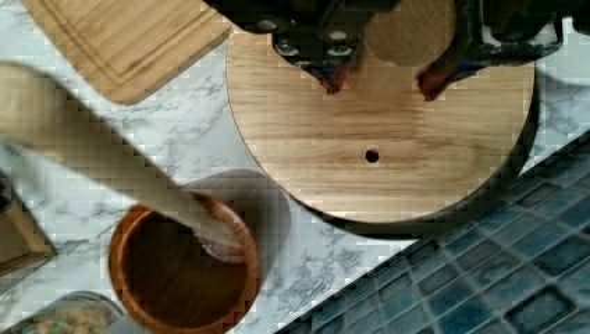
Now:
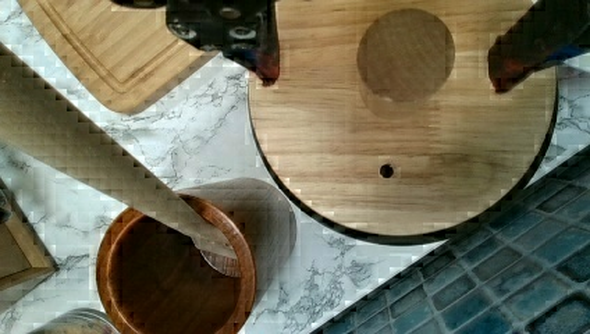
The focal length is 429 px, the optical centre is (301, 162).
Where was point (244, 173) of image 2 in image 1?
[241, 164]
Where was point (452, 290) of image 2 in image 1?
[437, 278]
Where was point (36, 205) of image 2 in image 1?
[36, 193]
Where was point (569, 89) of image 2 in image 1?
[548, 94]
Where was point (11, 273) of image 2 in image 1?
[12, 258]
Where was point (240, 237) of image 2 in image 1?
[246, 232]
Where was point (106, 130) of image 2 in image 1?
[104, 120]
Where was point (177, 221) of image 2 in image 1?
[190, 219]
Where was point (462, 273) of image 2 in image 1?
[446, 262]
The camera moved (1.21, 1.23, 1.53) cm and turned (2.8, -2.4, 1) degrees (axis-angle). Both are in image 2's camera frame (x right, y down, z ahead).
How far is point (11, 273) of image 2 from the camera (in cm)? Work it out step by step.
Same point in image 1: (12, 258)
Lens distortion: small
With the camera's turn undone = (12, 258) rotated by (-2.8, 2.4, -1) degrees = (36, 282)
Parallax in x = 36 - 11 = 25 px
Pixels from centre = 36 - 301 = -265 px
Depth = (focal length × move right - pixels from centre × move ahead) / parallax = (429 × 1.21 - (-265) × 1.53) / 25 = (519.09 - (-405.45)) / 25 = 924.54 / 25 = 37.0 cm
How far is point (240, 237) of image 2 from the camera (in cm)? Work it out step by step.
Same point in image 1: (246, 232)
Lens distortion: small
With the camera's turn undone = (246, 232) rotated by (-2.8, 2.4, -1) degrees = (265, 254)
Parallax in x = 265 - 240 = 25 px
Pixels from centre = 265 - 301 = -36 px
Depth = (focal length × move right - pixels from centre × move ahead) / parallax = (429 × 1.21 - (-36) × 1.53) / 25 = (519.09 - (-55.08)) / 25 = 574.17 / 25 = 23.0 cm
